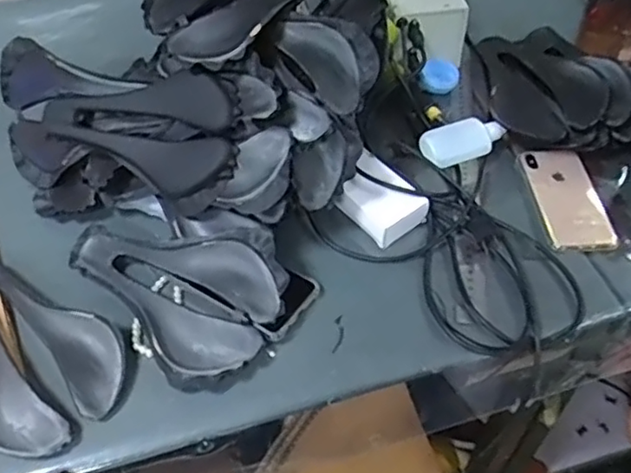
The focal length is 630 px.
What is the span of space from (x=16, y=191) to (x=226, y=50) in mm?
309

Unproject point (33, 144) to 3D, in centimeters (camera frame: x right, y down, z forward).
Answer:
(-32.8, -10.7, 73.0)

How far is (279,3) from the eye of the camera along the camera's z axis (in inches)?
24.72

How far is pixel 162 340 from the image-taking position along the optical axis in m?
0.58

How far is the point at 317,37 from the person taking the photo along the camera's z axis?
2.011ft

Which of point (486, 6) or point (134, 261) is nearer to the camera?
point (134, 261)

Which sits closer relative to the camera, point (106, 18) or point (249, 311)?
point (249, 311)

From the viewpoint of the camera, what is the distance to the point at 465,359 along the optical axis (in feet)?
1.91

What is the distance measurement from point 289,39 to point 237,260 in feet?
0.75

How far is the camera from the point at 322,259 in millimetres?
653

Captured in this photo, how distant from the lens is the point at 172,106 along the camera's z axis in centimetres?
63.0

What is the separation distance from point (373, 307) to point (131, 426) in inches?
9.62

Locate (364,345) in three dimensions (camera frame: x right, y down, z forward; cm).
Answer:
(4.6, 10.1, 58.5)

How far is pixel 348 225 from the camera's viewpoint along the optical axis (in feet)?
2.31

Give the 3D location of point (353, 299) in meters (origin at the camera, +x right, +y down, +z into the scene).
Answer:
(0.037, 0.062, 0.619)

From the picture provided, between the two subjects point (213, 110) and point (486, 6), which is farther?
point (486, 6)

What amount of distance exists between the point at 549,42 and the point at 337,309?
506 millimetres

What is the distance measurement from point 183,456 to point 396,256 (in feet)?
0.93

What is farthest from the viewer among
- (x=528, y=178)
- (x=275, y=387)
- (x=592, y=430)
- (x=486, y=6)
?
(x=592, y=430)

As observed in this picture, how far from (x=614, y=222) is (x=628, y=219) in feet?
0.07

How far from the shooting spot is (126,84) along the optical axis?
2.142ft

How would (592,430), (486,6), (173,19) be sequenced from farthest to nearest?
(592,430) → (486,6) → (173,19)

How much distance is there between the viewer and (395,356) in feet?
1.89
